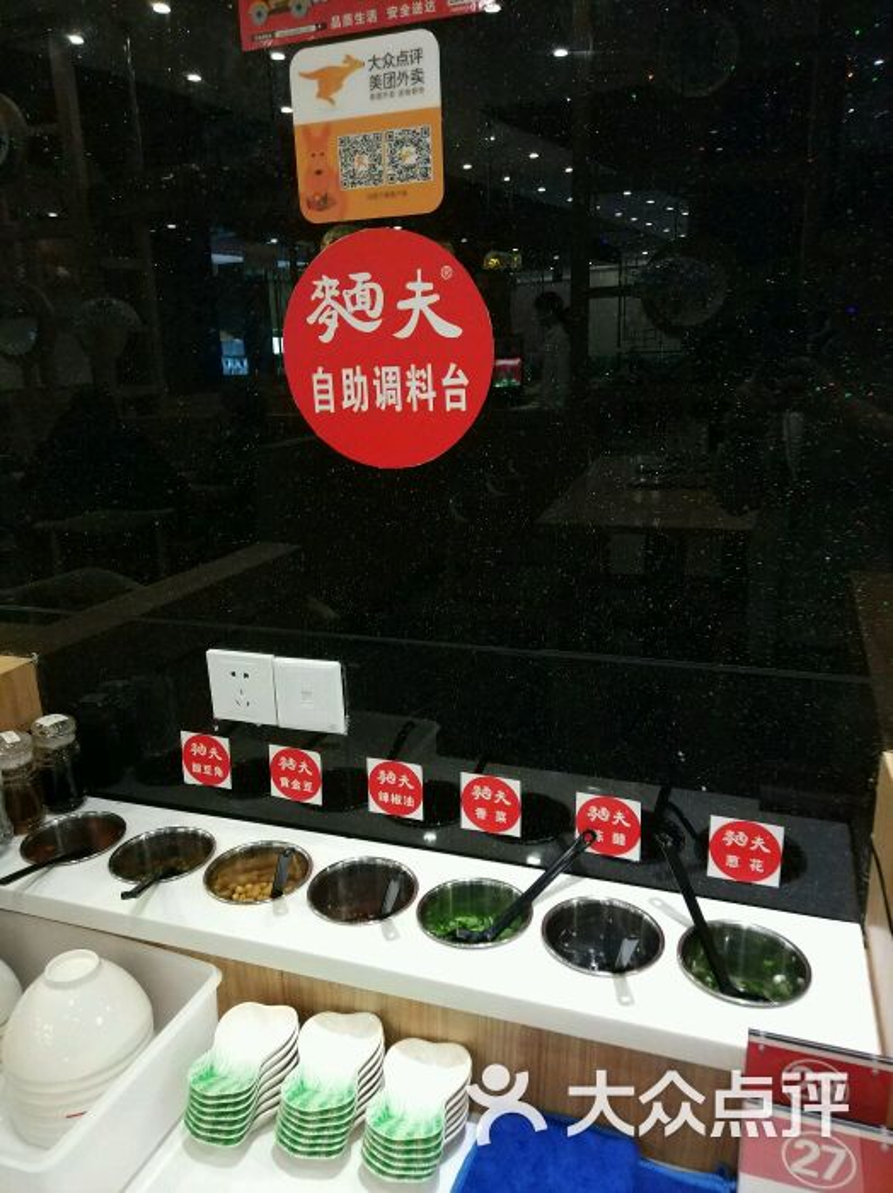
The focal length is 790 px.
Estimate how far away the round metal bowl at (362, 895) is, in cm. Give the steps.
Edges: (307, 899), (417, 881)
True size ≈ 12.2 cm
Apparent size = √((417 - 307)² + (899 - 881)²) = 111 px
Depth = focal length × true size / apparent size = 790 × 12.2 / 111 = 86.8 cm
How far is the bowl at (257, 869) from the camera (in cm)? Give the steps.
Edges: (203, 884), (312, 863)
True size ≈ 12.7 cm
Apparent size = √((312 - 203)² + (884 - 863)²) = 111 px
Depth = focal length × true size / apparent size = 790 × 12.7 / 111 = 90.4 cm
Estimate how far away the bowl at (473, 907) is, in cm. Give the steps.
Edges: (417, 918), (530, 912)
True size ≈ 11.9 cm
Apparent size = √((530 - 417)² + (918 - 912)²) = 113 px
Depth = focal length × true size / apparent size = 790 × 11.9 / 113 = 83.2 cm
